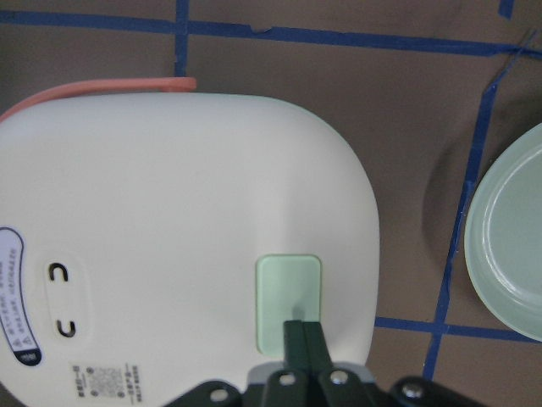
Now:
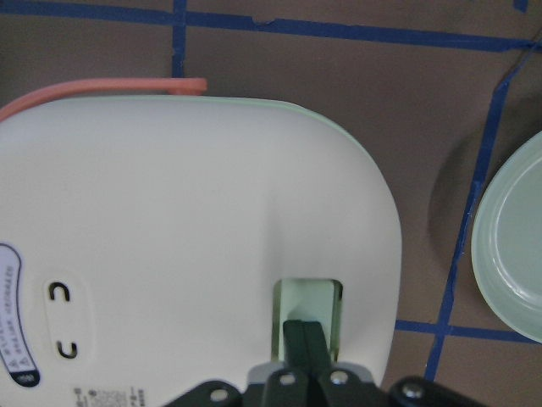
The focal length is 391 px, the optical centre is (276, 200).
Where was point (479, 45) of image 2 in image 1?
[467, 50]
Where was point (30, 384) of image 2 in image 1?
[33, 363]
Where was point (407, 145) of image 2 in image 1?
[400, 146]
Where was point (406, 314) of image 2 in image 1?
[403, 313]
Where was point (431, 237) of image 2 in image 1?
[426, 236]
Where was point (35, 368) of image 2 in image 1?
[36, 347]
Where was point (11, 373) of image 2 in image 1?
[15, 352]
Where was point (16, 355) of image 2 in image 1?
[19, 334]
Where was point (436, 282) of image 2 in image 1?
[432, 281]
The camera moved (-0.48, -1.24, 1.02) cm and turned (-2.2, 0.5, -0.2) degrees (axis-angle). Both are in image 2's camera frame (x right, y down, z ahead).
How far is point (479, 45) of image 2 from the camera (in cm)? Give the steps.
Match in image 1: (467, 50)
Lens distortion: small
Without the rotation = (467, 50) rotated by (2.2, -0.5, 0.2) degrees = (466, 34)
Disparity in x = 466 - 479 = -13 px
Pixels from centre = 466 - 276 = 190 px
Depth = (focal length × move right - pixels from centre × move ahead) / disparity = (391 × (-0.48) - 190 × 1.02) / (-13) = (-187.68 - 193.8) / (-13) = -381.48 / (-13) = 29.3 cm
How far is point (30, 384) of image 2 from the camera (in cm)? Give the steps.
Match in image 1: (33, 363)
Lens distortion: small
Without the rotation = (33, 363) rotated by (2.2, -0.5, 0.2) degrees = (31, 346)
Disparity in y = 346 - 384 = -38 px
Pixels from centre = 346 - 200 = 146 px
Depth = (focal length × move down - pixels from centre × move ahead) / disparity = (391 × (-1.24) - 146 × 1.02) / (-38) = (-484.84 - 148.92) / (-38) = -633.76 / (-38) = 16.7 cm
